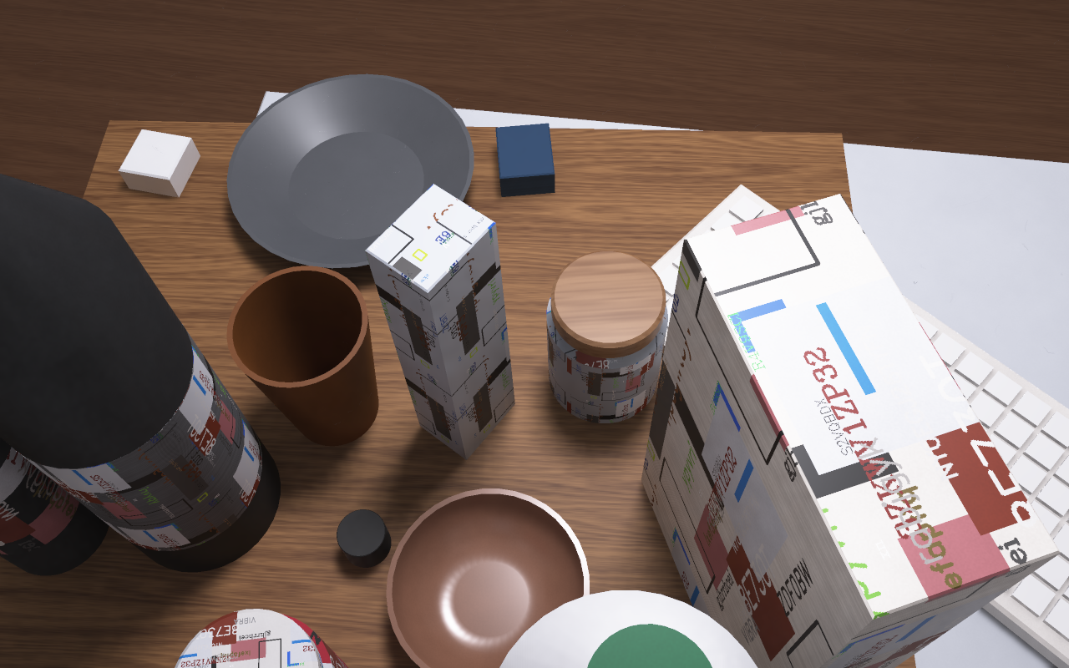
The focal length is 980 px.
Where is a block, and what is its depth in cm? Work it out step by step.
Location: (159, 163)
Opposite edges: (126, 157), (192, 169)
Size in pixels = √((192 − 126)² + (169 − 157)²) = 67 px
Physical size ≈ 4.4 cm
Distance from the camera = focal length × physical size / size in pixels = 980 × 4.4 / 67 = 64.4 cm
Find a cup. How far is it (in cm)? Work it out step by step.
Location: (306, 345)
Opposite edges: (255, 283), (378, 411)
Size in pixels = √((378 − 255)² + (411 − 283)²) = 178 px
Physical size ≈ 10.6 cm
Distance from the camera = focal length × physical size / size in pixels = 980 × 10.6 / 178 = 58.4 cm
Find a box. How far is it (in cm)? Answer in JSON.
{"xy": [823, 452], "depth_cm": 31.6}
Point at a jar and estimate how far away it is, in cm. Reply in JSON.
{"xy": [605, 336], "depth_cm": 50.9}
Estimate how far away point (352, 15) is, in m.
1.647
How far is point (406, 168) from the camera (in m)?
0.686
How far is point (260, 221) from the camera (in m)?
0.650
